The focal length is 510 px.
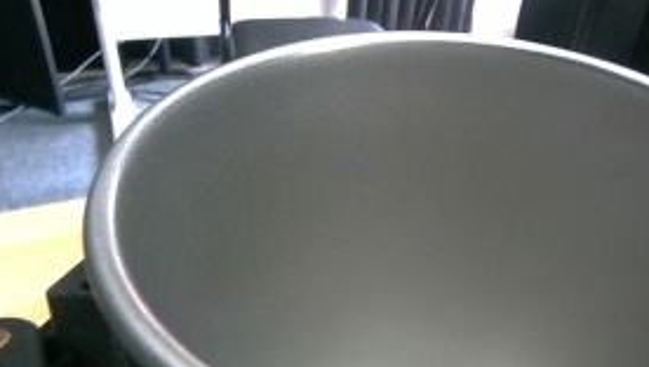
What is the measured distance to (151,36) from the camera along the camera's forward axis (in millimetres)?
1654

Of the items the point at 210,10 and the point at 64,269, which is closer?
the point at 64,269

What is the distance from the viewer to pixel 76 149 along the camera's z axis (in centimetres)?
160.4

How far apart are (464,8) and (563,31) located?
986 mm

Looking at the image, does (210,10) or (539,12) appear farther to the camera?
(210,10)

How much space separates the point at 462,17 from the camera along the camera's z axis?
2.300 m

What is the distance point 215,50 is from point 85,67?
1.499 feet

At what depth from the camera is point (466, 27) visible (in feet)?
7.640

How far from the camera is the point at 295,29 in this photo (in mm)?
1209

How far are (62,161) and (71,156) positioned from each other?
0.029m

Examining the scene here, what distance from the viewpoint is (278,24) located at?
1.235 metres

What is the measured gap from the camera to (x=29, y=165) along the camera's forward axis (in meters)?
1.524

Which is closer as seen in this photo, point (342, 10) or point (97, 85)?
point (342, 10)

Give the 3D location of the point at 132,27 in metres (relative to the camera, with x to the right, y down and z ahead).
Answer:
(-0.572, -0.471, 1.624)

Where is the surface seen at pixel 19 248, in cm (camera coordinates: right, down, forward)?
(-18.0, 3.9, 32.2)

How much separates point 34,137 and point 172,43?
2.066 feet

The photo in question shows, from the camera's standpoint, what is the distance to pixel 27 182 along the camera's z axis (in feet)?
4.788
